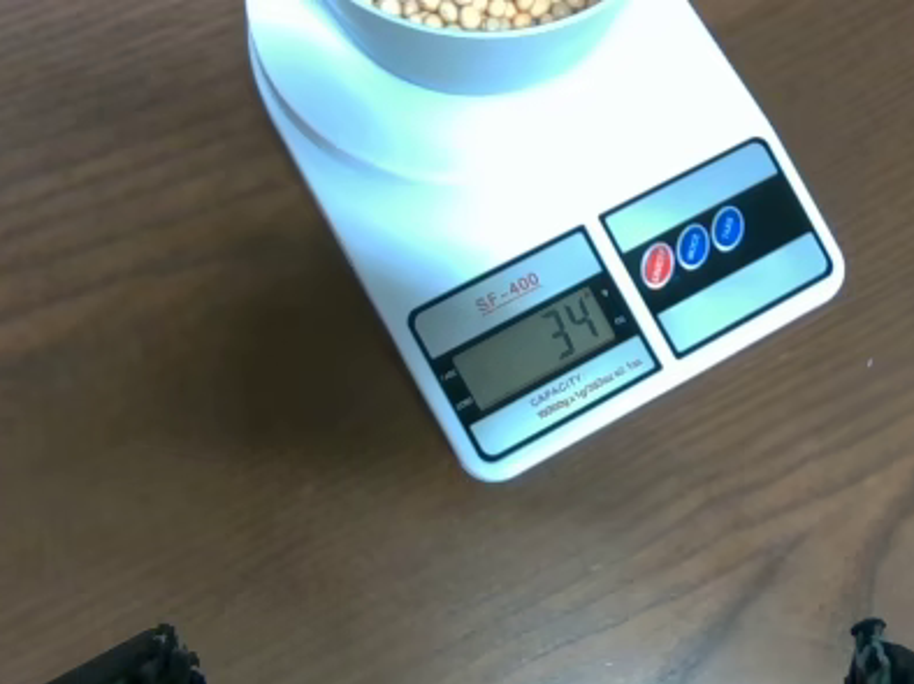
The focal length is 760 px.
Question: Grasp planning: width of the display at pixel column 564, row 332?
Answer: approximately 0.8 inches

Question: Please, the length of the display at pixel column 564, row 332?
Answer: approximately 2.0 inches

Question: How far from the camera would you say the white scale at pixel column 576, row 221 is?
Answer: approximately 9.9 inches

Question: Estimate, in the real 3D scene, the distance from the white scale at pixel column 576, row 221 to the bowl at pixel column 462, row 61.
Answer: approximately 2.6 inches

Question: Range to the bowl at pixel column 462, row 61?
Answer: approximately 8.2 inches

